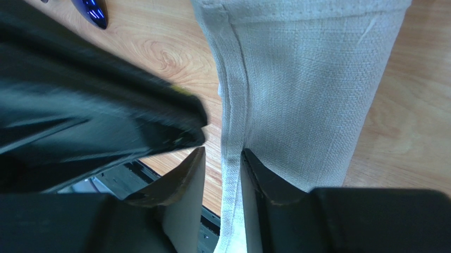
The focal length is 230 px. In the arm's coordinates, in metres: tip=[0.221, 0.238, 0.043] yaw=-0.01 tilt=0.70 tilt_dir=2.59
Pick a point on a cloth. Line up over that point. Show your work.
Cloth: at (301, 50)
Spot straight below the gripper: (226, 147)
Error right in the picture ≈ 0.036 m
Error up in the picture ≈ 0.066 m
Picture right, in the arm's axes = (cos(yaw), sin(yaw)) = (cos(-0.01), sin(-0.01)) = (1.000, -0.010)
Picture up, in the arm's axes = (-sin(yaw), cos(yaw)) = (0.010, 1.000)
Move = error right · picture right + error up · picture up = 0.036 · (1.000, -0.010) + 0.066 · (0.010, 1.000) = (0.037, 0.066) m
Goal = tip + move = (0.221, 0.238) + (0.037, 0.066) = (0.258, 0.304) m
Length of the move = √(0.037² + 0.066²) = 0.076 m
Lined up before the move (within 0.02 m)? 0.076 ≥ 0.02, so no
